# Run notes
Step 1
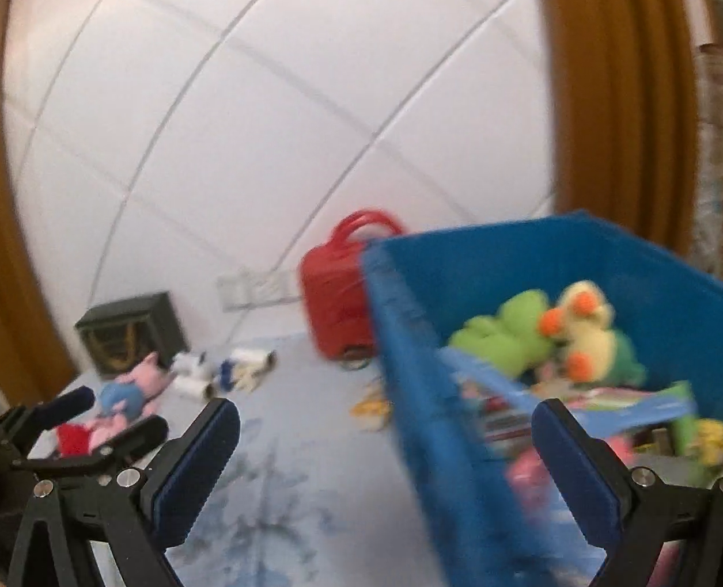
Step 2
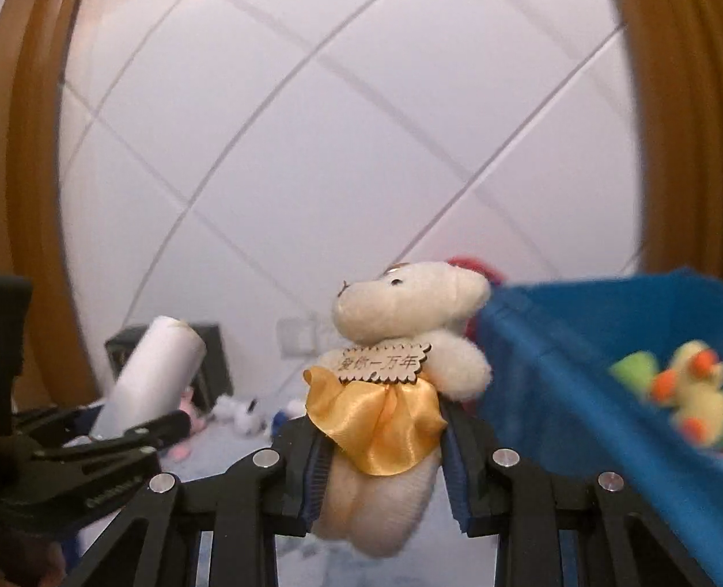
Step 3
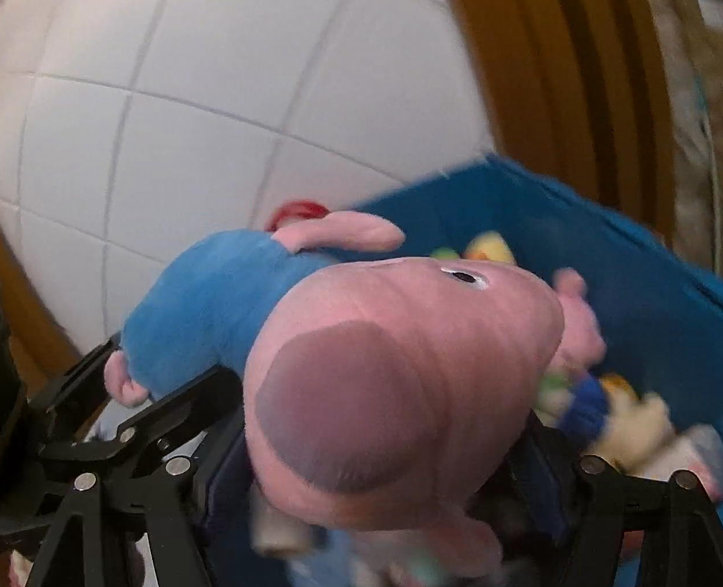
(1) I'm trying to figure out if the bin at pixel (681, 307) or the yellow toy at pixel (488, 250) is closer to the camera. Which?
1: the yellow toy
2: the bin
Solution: 2: the bin
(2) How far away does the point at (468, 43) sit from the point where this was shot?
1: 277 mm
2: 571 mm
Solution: 2: 571 mm
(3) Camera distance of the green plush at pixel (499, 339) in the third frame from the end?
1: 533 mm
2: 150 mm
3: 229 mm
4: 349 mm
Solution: 1: 533 mm
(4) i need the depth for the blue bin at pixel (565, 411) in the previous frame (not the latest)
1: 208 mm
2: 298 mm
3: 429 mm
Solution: 1: 208 mm
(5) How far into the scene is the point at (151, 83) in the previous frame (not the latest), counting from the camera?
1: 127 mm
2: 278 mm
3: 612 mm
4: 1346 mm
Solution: 3: 612 mm
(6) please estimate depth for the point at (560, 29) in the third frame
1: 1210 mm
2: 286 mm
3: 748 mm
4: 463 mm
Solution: 4: 463 mm
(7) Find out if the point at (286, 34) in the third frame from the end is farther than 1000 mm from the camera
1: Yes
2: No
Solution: 2: No
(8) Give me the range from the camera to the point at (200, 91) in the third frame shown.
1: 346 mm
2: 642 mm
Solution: 2: 642 mm
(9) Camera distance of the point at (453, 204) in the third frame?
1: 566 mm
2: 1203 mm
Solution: 1: 566 mm
